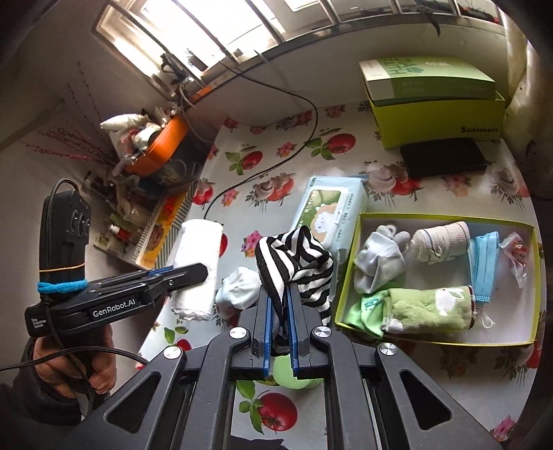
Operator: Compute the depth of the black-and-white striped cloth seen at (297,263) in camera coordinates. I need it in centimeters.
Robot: 13.0
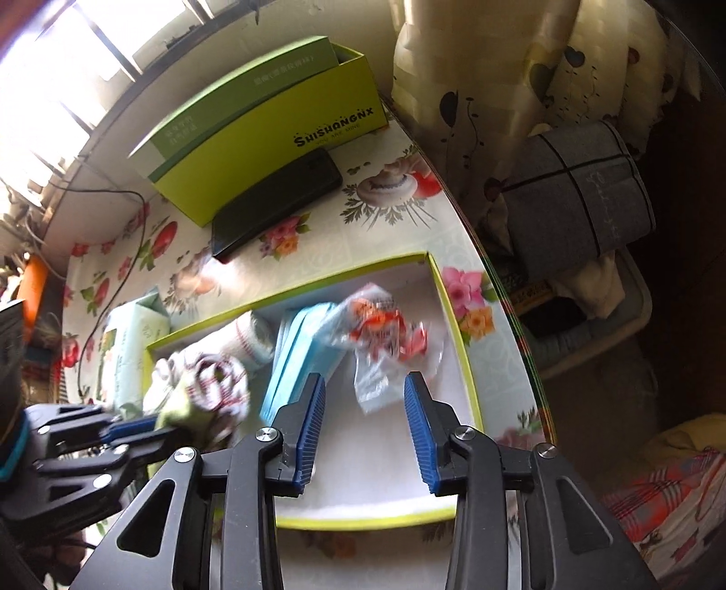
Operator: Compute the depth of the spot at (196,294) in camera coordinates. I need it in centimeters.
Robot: 27.1
